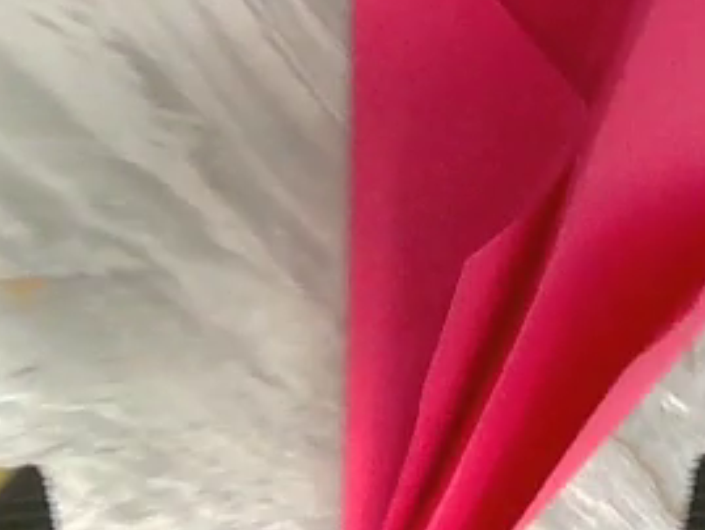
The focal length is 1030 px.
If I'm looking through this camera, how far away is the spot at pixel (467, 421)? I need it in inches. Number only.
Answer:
6.3
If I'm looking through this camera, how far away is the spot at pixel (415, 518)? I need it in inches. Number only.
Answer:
6.5
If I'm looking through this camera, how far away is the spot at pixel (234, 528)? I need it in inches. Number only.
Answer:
6.3
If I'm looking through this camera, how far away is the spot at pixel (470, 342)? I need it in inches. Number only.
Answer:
6.2
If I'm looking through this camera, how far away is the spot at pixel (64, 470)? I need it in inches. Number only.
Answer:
5.8
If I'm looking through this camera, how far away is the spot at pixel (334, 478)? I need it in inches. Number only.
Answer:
6.4
